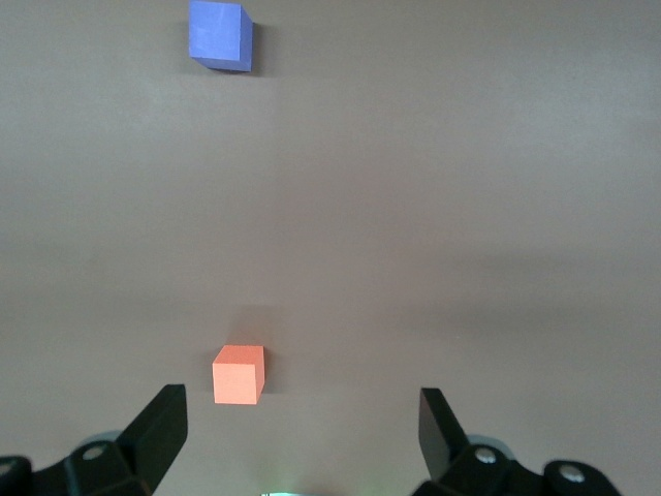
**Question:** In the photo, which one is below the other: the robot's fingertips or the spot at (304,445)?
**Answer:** the spot at (304,445)

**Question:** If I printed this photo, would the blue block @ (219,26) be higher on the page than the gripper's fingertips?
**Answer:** yes

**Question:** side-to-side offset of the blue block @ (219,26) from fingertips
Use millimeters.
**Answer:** 116 mm to the left

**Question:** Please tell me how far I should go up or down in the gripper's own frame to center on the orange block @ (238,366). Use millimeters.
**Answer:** 147 mm down

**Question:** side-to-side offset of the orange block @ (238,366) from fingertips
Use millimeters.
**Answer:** 118 mm to the left

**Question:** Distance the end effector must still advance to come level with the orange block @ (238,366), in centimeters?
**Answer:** 37.7 cm

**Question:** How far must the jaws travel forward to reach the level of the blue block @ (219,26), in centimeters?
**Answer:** 32.6 cm

